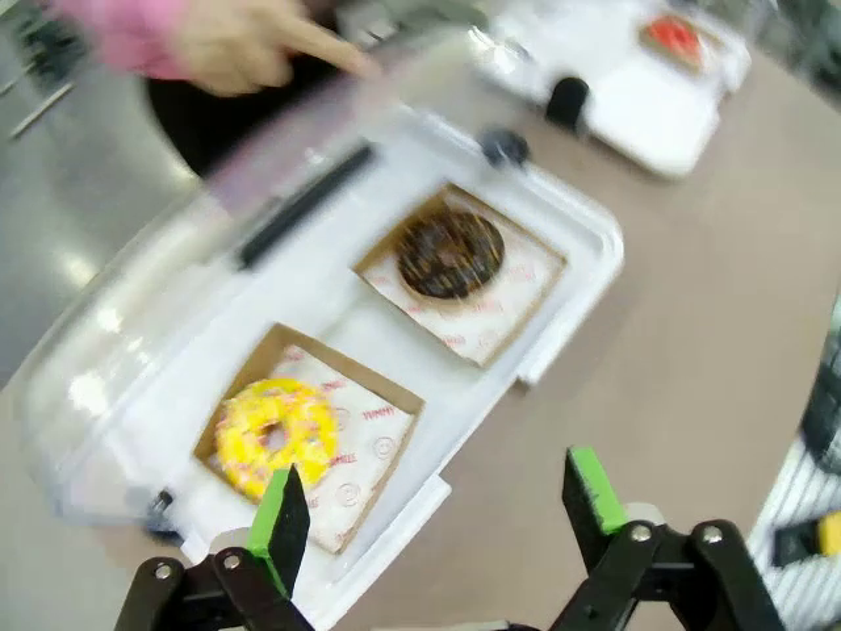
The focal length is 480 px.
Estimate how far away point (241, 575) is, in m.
0.084
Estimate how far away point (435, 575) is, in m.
0.327
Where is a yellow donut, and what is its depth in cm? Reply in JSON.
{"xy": [287, 404], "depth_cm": 34.5}
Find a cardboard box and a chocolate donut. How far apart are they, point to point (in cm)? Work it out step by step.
Cardboard box: pixel (279, 338), depth ≈ 37.9 cm
Chocolate donut: pixel (451, 253), depth ≈ 39.8 cm
Gap across the image ≈ 15.9 cm
Depth gap = 39.8 - 37.9 = 1.9 cm
Straight-line distance = sqrt(gap across the image^2 + depth gap^2) = sqrt(15.9^2 + 1.9^2) = 16.0 cm
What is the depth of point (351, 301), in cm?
41.3
